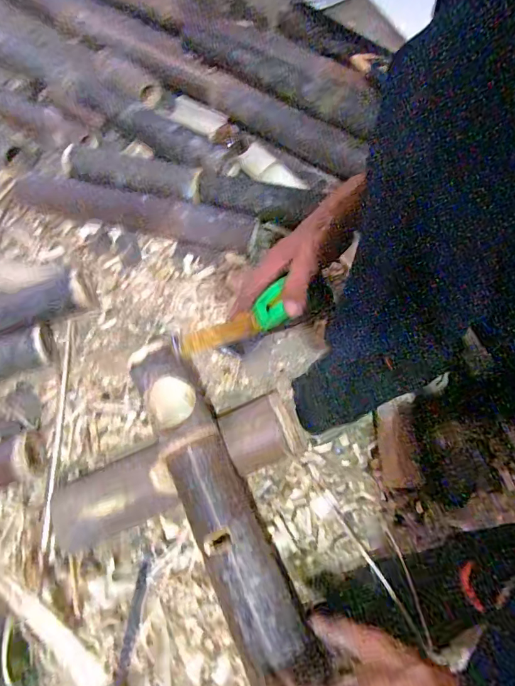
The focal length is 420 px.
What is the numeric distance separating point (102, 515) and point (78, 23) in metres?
0.97

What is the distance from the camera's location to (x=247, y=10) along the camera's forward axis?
0.90 meters

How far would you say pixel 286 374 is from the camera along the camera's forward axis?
640 millimetres

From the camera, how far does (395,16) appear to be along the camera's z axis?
34.52 inches

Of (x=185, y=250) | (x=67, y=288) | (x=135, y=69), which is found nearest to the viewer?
(x=67, y=288)

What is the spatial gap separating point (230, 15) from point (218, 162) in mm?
494

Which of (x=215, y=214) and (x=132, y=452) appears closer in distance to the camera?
(x=132, y=452)

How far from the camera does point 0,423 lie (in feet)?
2.01

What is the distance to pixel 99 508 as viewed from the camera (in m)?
0.53

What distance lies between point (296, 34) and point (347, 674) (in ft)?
2.95

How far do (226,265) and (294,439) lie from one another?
0.961 feet

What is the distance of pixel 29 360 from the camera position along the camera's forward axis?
0.62 m

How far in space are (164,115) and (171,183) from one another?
8.20 inches

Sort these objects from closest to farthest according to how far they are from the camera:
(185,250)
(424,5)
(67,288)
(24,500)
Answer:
(24,500), (67,288), (185,250), (424,5)

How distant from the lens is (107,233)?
712 mm

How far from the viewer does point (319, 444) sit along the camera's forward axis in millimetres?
604

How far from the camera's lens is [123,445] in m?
0.60

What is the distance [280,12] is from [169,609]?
1176 mm

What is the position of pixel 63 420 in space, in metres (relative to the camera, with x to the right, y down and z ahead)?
(-0.270, 0.102, 0.604)

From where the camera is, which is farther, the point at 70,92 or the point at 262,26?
the point at 262,26

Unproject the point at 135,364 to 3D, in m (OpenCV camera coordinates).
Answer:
(-0.152, 0.022, 0.534)

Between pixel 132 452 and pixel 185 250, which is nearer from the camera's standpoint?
pixel 132 452

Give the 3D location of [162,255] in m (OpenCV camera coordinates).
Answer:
(-0.162, -0.152, 0.704)
